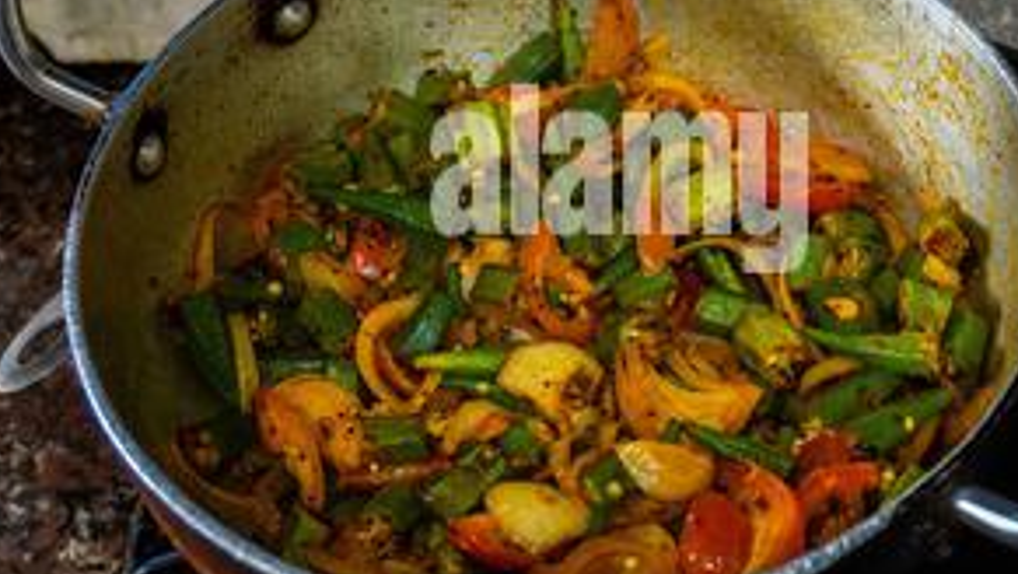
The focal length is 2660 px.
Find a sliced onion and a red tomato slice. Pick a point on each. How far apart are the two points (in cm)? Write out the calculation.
Sliced onion: pixel (613, 572), depth ≈ 75.2 cm
Red tomato slice: pixel (767, 516), depth ≈ 75.6 cm
Offset across the image ≈ 4.6 cm
Depth offset = 75.6 − 75.2 = 0.4 cm
Straight-line distance = √(offset across the image² + depth offset²) = √(4.6² + 0.4²) = 4.6 cm
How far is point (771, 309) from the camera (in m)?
0.824
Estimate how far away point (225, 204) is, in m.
0.857
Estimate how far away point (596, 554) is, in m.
0.755
